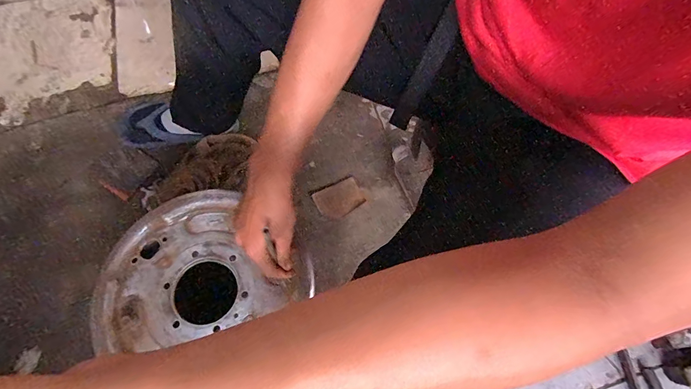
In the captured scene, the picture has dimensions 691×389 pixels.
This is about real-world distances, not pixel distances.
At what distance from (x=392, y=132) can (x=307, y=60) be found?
1.767 feet

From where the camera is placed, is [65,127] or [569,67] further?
[65,127]

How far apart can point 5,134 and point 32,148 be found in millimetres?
76

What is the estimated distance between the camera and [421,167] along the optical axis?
2.656 feet

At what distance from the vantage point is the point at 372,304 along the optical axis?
175mm

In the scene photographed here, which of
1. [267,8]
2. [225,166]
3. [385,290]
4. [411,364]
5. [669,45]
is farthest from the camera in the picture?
[225,166]

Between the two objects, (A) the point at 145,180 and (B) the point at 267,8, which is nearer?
(B) the point at 267,8

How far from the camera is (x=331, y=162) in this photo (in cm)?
81.5

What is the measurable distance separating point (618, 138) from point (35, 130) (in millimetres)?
1047

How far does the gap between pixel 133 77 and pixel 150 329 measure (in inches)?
27.50

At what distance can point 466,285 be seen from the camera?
0.18 m

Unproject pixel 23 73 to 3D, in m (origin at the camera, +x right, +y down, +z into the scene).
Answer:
(-0.796, -0.300, 0.892)

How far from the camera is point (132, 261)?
53.3cm

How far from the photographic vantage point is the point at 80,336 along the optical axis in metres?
0.68

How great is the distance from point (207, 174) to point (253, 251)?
0.43 meters

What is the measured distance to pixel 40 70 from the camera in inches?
35.64

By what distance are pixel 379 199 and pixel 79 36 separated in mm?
919

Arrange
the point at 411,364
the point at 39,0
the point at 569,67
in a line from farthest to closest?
the point at 39,0 > the point at 569,67 > the point at 411,364

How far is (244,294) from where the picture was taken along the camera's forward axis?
512 millimetres

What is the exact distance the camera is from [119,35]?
38.11 inches

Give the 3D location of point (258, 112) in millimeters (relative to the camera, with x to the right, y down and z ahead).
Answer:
(-191, -182, 798)

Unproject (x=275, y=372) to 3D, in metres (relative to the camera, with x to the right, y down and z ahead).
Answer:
(-0.029, 0.074, 0.149)

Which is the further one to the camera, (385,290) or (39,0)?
(39,0)
